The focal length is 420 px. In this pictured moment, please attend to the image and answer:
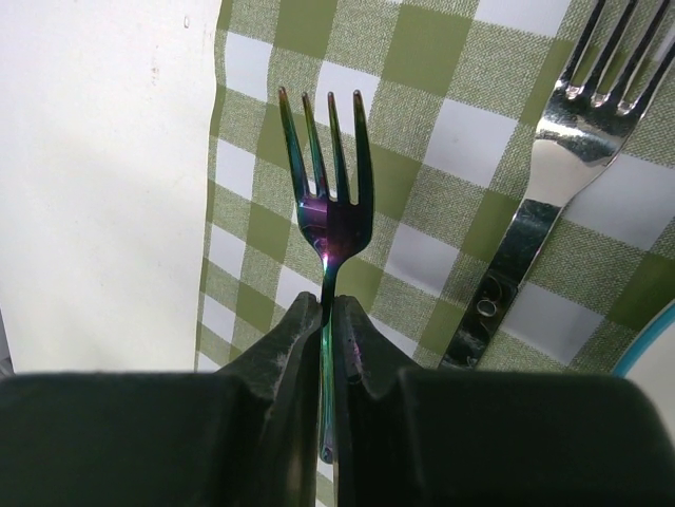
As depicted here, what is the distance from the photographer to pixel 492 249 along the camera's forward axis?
0.146m

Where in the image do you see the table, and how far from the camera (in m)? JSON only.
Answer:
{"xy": [105, 158], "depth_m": 0.262}

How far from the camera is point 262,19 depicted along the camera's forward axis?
0.167 m

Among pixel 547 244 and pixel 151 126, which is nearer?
pixel 547 244

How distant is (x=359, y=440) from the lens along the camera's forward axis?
5.2cm

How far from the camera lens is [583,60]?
11.4cm

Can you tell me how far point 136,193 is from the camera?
254mm

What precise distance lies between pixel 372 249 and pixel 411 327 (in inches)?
1.46

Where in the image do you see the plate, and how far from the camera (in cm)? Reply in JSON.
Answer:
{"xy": [659, 341], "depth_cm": 11.4}

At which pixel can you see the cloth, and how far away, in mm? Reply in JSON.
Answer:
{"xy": [422, 63], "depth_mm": 140}

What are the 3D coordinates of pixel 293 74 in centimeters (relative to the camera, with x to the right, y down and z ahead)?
(-1.7, -7.1, 16.7)

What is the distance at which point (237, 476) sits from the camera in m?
0.032

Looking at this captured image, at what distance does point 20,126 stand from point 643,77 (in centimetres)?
38.1

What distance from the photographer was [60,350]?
0.411m

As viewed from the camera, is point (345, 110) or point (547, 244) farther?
point (345, 110)

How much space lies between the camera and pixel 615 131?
115mm

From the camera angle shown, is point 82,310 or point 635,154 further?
point 82,310

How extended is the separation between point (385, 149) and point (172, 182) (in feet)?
0.439

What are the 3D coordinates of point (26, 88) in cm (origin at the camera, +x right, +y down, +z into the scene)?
(-21.6, -11.3, 28.7)

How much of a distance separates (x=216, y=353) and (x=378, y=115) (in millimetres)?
182
